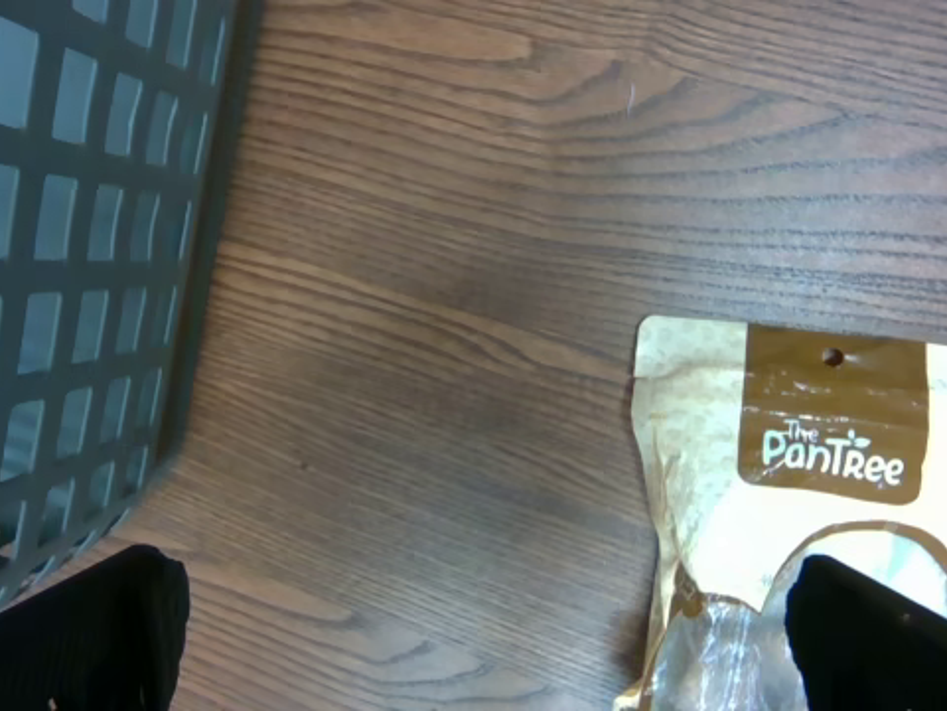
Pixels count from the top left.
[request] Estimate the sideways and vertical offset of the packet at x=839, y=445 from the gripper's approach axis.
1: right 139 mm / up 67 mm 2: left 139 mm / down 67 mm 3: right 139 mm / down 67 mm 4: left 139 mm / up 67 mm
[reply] 3
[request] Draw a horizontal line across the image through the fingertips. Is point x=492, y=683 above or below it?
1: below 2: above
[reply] 1
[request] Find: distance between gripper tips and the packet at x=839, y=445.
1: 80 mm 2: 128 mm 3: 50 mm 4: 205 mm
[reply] 4
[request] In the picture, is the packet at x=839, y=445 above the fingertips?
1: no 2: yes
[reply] 2
